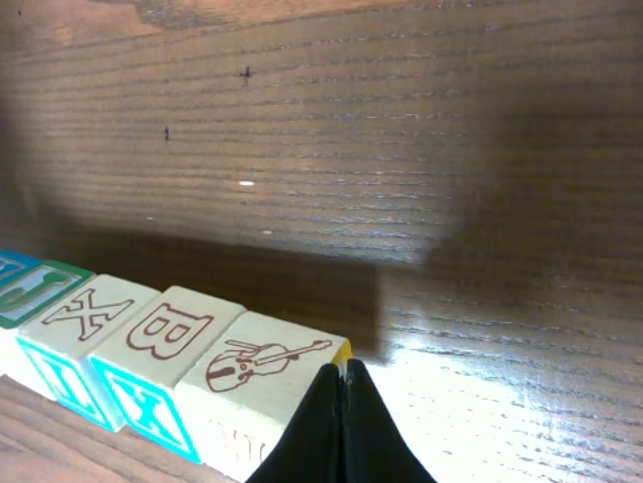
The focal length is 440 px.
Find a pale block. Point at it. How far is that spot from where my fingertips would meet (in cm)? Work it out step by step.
Where the fingertips would meet: at (329, 399), depth ≈ 9.5 cm
Pale block: at (152, 350), depth ≈ 11.2 cm
Forward = object depth − fingertip depth = 11.2 − 9.5 = 1.7 cm
Right of the fingertips ≈ -4.6 cm
Down from the fingertips ≈ -0.6 cm
Total distance = √(forward² + right² + down²) = √(1.7² + (-4.6)² + (-0.6)²) = 4.9 cm
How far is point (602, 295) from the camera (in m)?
0.108
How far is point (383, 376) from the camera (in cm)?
13.1
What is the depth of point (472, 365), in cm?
12.1
